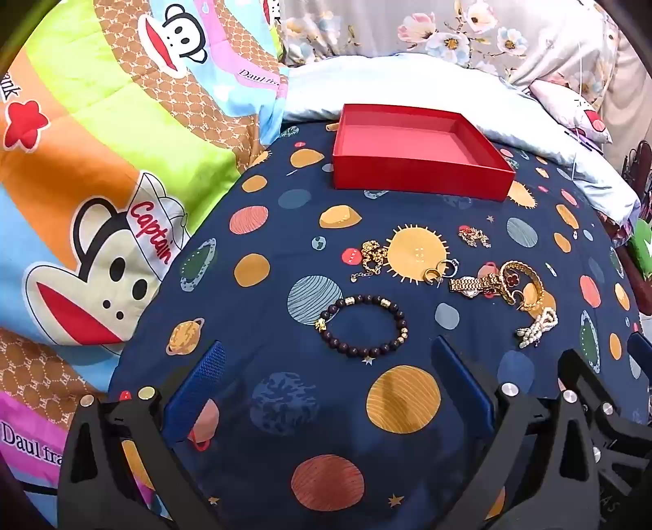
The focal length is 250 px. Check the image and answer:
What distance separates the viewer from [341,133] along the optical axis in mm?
340

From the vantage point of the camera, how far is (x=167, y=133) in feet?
0.835

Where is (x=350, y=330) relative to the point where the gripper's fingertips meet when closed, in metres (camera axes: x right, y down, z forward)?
(0.019, 0.017, 0.062)

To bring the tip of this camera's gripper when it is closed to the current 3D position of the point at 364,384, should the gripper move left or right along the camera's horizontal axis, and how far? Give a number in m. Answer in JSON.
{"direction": "right", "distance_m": 0.028}

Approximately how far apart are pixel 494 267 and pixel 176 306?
325 millimetres

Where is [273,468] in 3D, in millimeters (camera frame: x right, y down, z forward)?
(-36, 139, 126)

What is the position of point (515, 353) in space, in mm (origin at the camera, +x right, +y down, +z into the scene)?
(163, 77, 161)

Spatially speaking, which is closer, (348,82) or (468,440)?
(468,440)

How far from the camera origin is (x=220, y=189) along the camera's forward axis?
0.329 m

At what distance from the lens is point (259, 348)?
18.6cm

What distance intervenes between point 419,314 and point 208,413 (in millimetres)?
188

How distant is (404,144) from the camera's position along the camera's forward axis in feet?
1.247

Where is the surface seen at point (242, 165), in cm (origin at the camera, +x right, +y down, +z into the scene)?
(-13.8, -16.2, 37.2)

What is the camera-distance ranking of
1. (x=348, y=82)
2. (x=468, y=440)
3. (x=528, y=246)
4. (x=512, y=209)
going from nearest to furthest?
(x=468, y=440) < (x=528, y=246) < (x=512, y=209) < (x=348, y=82)

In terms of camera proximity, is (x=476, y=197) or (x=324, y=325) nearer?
(x=324, y=325)

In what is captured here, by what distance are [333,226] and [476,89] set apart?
937 millimetres

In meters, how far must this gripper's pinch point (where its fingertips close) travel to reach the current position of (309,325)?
0.069

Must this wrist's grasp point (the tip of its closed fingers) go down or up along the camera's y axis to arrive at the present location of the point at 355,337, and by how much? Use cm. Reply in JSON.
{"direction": "down", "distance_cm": 2.2}

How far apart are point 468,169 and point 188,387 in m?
0.325

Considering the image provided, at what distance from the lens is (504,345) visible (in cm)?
16.7

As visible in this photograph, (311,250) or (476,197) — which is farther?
(476,197)

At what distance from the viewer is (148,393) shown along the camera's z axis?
0.200 feet

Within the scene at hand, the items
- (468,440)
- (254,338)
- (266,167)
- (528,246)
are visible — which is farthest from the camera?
(266,167)

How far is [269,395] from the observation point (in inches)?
6.39

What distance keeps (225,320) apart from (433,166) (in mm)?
274

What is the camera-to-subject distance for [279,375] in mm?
172

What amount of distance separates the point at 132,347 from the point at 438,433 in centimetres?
28.2
